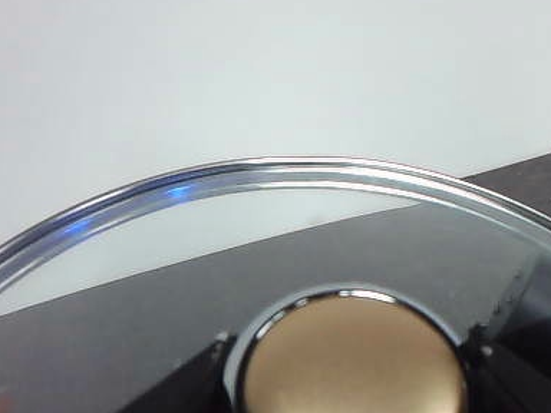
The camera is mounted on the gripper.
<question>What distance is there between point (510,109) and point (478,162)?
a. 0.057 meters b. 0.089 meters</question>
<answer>b. 0.089 meters</answer>
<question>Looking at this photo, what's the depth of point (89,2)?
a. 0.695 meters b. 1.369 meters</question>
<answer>a. 0.695 meters</answer>
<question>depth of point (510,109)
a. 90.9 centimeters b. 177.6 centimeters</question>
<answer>a. 90.9 centimeters</answer>
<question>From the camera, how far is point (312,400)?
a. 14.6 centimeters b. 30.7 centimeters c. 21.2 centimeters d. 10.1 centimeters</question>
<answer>d. 10.1 centimeters</answer>
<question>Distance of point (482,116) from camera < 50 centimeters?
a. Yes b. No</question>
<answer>b. No</answer>
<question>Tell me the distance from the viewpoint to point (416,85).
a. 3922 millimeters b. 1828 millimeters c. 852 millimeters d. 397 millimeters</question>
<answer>c. 852 millimeters</answer>
